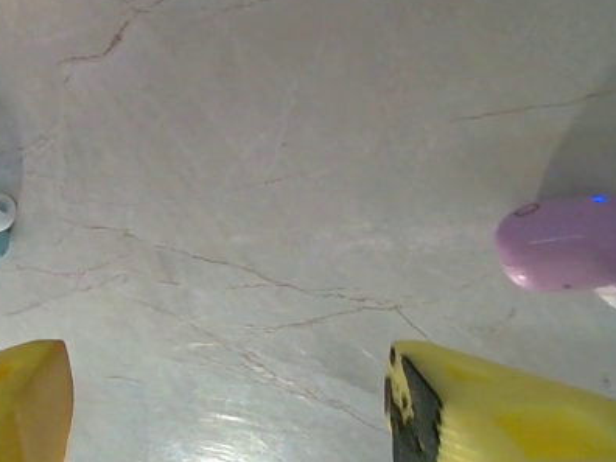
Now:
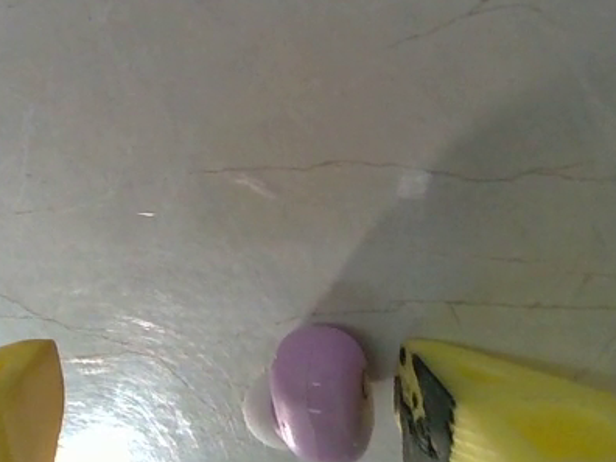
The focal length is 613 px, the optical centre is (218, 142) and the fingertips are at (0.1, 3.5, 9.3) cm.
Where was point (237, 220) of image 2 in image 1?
[496, 161]
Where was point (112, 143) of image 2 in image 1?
[373, 105]
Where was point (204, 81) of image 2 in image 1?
[472, 37]
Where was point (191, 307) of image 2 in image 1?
[439, 255]
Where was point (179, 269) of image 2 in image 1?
[431, 218]
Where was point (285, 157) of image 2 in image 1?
[548, 96]
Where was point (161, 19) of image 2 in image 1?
out of view
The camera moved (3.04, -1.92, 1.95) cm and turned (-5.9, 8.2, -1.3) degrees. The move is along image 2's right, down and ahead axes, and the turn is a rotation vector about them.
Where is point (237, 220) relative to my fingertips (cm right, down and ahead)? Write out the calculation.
In image 1: (496, 161)
Lens distortion: small
With the camera's turn undone = (496, 161) rotated by (5.9, -8.2, 1.3) degrees = (397, 103)
Disparity in x = 397 - 237 = 160 px
Pixels from centre = 397 - 218 = 179 px
Depth = (focal length * move right - pixels from centre * move ahead) / disparity = (613 * 3.04 - 179 * 1.95) / 160 = (1863.52 - 349.05) / 160 = 1514.47 / 160 = 9.5 cm
Right of the camera = (x - centre x) * depth / focal length = (237 - 218) * 9.5 / 613 = 0.3 cm
Down from the camera = (y - centre y) * depth / focal length = (220 - 142) * 9.5 / 613 = 1.2 cm
Offset = (right, down, depth) - fingertips = (0.3, 1.2, 9.5) - (0.1, 3.5, 9.3) = (0.2, -2.3, 0.2) cm
Between the fingers? no
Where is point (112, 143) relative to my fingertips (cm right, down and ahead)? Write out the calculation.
In image 1: (373, 105)
Lens distortion: small
With the camera's turn undone = (373, 105) rotated by (5.9, -8.2, 1.3) degrees = (285, 45)
Disparity in x = 285 - 112 = 173 px
Pixels from centre = 285 - 218 = 67 px
Depth = (focal length * move right - pixels from centre * move ahead) / disparity = (613 * 3.04 - 67 * 1.95) / 173 = (1863.52 - 130.65) / 173 = 1732.87 / 173 = 10.0 cm
Right of the camera = (x - centre x) * depth / focal length = (112 - 218) * 10.0 / 613 = -1.7 cm
Down from the camera = (y - centre y) * depth / focal length = (143 - 142) * 10.0 / 613 = 0.0 cm
Offset = (right, down, depth) - fingertips = (-1.7, 0.0, 10.0) - (0.1, 3.5, 9.3) = (-1.8, -3.5, 0.7) cm
Between the fingers? no
